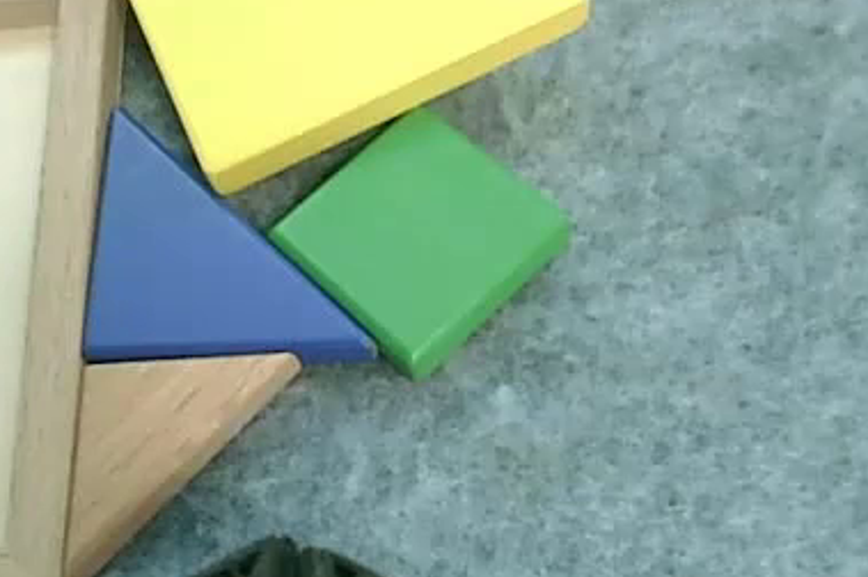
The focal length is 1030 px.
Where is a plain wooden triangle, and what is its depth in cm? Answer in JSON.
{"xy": [152, 438], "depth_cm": 15.8}
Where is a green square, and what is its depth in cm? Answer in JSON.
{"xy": [424, 236], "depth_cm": 16.3}
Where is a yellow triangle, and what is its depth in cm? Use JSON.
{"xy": [319, 28], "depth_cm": 17.1}
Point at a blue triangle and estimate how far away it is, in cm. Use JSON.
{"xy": [182, 271], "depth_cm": 16.7}
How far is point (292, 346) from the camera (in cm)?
16.0
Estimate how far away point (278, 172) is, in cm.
18.1
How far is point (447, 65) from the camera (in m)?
0.165
